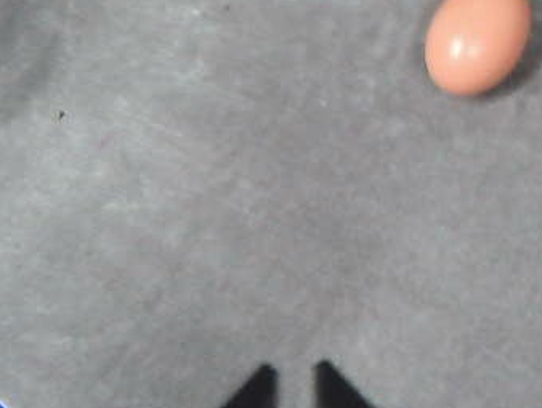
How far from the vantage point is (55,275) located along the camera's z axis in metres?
0.405

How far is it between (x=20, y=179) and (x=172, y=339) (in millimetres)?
160

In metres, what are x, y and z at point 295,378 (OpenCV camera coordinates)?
(0.011, 0.078, 0.324)

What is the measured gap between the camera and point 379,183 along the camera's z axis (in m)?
0.348

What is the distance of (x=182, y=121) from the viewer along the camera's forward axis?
1.364 feet

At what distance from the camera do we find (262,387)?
0.111 metres

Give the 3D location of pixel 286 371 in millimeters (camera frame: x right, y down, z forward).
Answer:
(7, 76, 327)

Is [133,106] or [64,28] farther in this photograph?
[64,28]

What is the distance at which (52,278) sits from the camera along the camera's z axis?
1.327 feet

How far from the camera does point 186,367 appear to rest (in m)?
0.349

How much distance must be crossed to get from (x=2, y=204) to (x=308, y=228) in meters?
0.203

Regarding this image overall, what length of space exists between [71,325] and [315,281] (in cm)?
13.7

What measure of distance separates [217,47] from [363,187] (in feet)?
0.453

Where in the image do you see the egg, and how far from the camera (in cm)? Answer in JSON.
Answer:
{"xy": [477, 36], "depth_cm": 32.0}

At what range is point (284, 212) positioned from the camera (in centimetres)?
36.3

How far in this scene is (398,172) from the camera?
34.7cm

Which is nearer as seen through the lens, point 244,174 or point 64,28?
point 244,174

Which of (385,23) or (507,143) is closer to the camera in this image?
(507,143)
